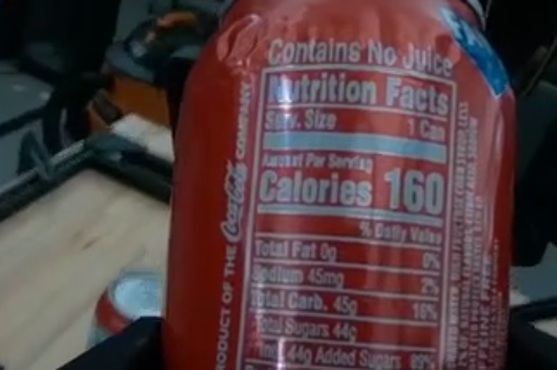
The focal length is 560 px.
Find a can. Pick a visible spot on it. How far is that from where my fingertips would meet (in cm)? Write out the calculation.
Where the fingertips would meet: pixel (327, 348), depth ≈ 11.0 cm
Can: pixel (338, 248), depth ≈ 7.7 cm
Ahead = object depth − fingertip depth = 7.7 − 11.0 = -3.3 cm
Right of the fingertips ≈ -0.1 cm
Down from the fingertips ≈ -1.9 cm
Straight-line distance = √(ahead² + right² + down²) = √((-3.3)² + (-0.1)² + (-1.9)²) = 3.8 cm
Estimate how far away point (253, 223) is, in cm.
8.1
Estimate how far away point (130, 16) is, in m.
3.375
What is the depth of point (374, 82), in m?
0.080
